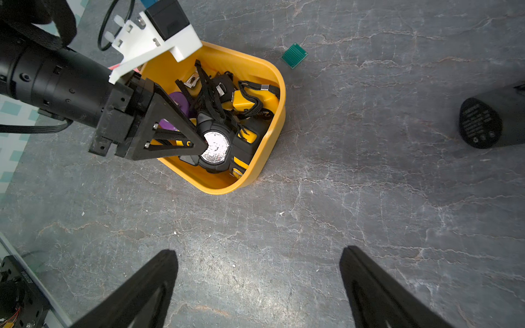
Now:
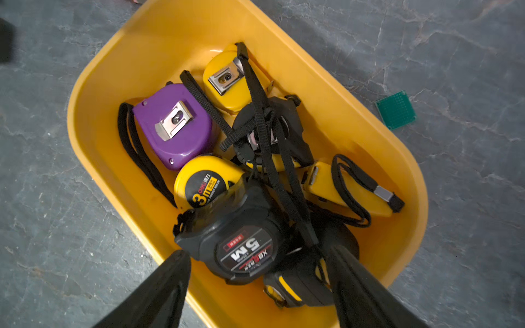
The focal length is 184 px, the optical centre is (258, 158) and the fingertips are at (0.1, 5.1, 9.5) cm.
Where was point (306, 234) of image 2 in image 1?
[232, 120]
